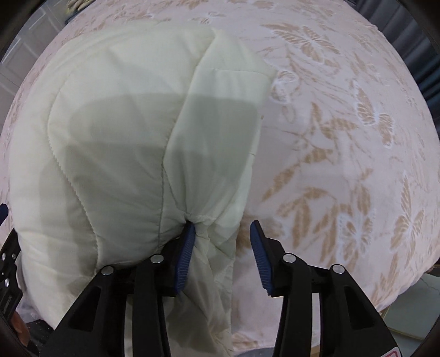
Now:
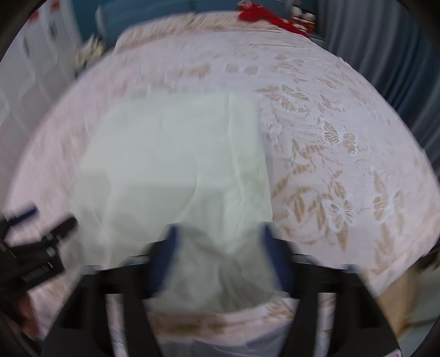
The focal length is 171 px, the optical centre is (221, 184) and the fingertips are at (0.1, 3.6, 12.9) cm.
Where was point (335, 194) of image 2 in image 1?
[357, 206]
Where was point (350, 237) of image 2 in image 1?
[355, 271]
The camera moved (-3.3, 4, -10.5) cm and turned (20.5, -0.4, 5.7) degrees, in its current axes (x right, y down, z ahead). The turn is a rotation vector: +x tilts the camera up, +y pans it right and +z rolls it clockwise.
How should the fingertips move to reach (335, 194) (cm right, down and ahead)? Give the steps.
In image 1: (357, 206)
Lens distortion: large, but it has little effect on this depth
With the camera's turn undone = (357, 206) rotated by (-20.5, 0.4, -5.7) degrees = (378, 258)
Disparity in y = 258 − 194 = 64 px
Pixels from centre = 258 − 184 = 74 px
Depth = (focal length × move down − pixels from centre × move ahead) / disparity = (171 × 4 − 74 × (-10.5)) / 64 = (684 − (-777)) / 64 = 1461 / 64 = 22.8 cm
Right of the camera ≈ 18.3 cm
Down from the camera ≈ 1.5 cm
Offset = (right, down, depth) − fingertips = (18.3, 1.5, 22.8) − (0.1, 3.6, 12.9) = (18.2, -2.1, 9.9) cm
Between the fingers? no
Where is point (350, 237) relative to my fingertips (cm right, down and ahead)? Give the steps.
In image 1: (355, 271)
Lens distortion: too large to triangulate
Estimated depth ≈ 19.0 cm
Right of the camera ≈ 19.1 cm
Down from the camera ≈ 7.8 cm
Offset = (right, down, depth) − fingertips = (19.1, 7.8, 19.0) − (0.1, 3.6, 12.9) = (19.0, 4.2, 6.1) cm
Between the fingers? no
